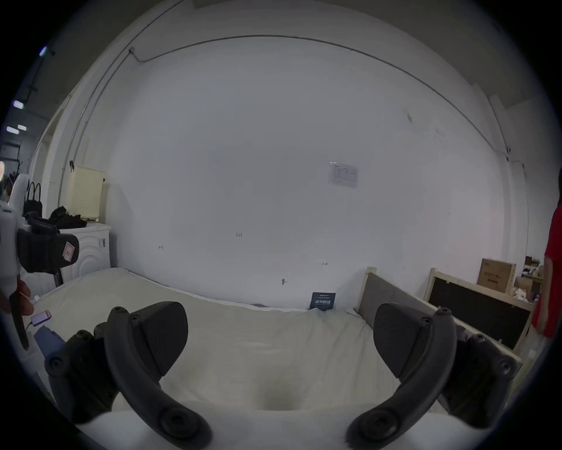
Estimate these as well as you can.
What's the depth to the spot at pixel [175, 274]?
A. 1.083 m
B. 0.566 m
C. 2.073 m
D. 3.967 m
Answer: A. 1.083 m
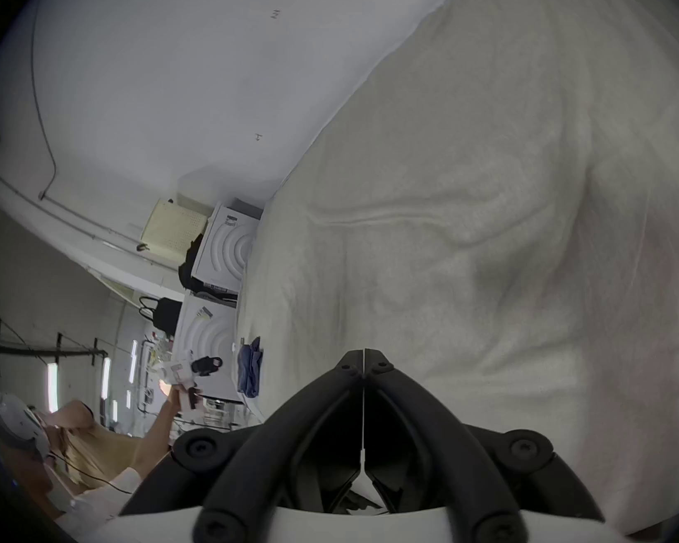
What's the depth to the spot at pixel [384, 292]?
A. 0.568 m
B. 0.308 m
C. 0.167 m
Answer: B. 0.308 m
